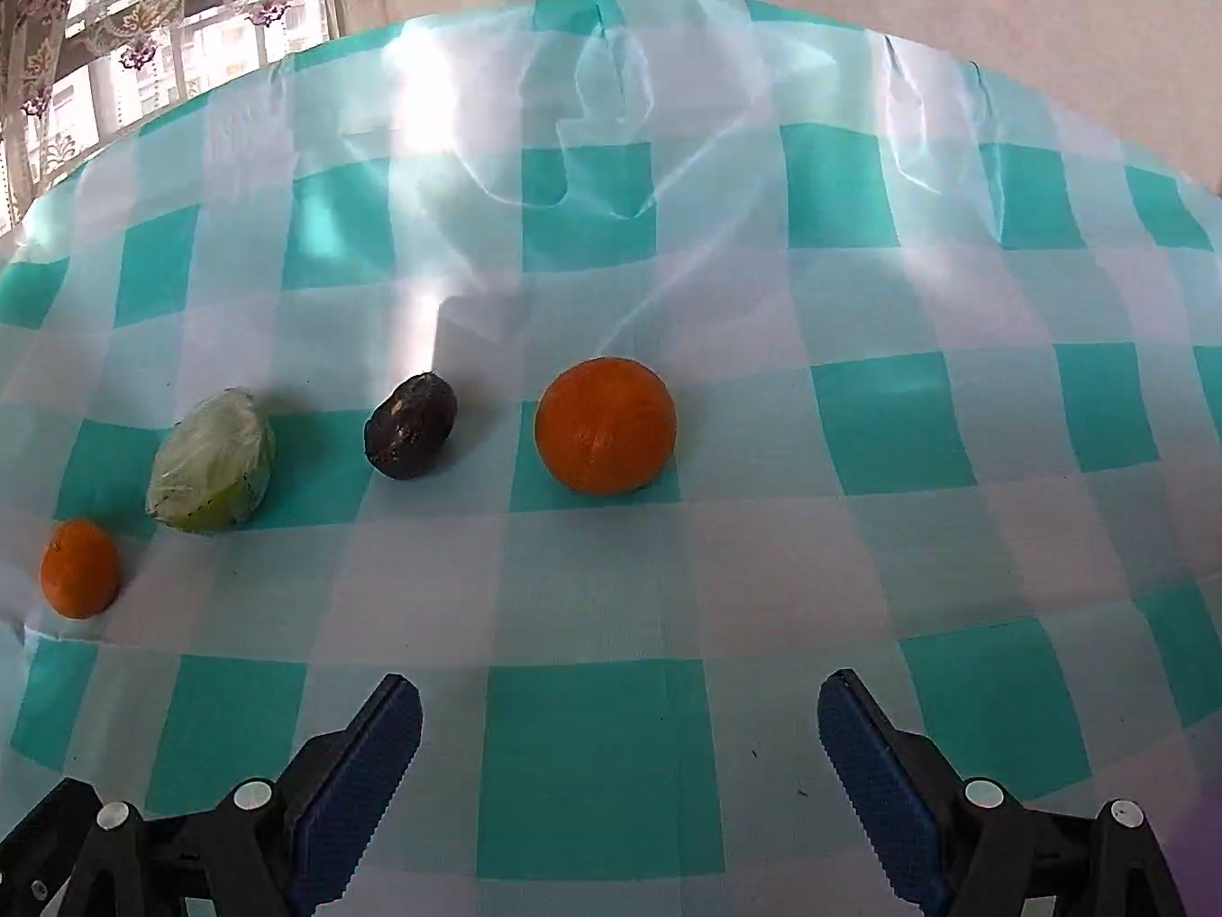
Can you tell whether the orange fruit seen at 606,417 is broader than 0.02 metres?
yes
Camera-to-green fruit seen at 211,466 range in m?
The camera is 0.160 metres from the green fruit seen at 211,466.
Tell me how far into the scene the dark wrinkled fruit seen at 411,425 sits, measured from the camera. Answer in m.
That's 0.174 metres.
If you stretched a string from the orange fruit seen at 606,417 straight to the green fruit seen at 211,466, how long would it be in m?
The distance is about 0.144 metres.
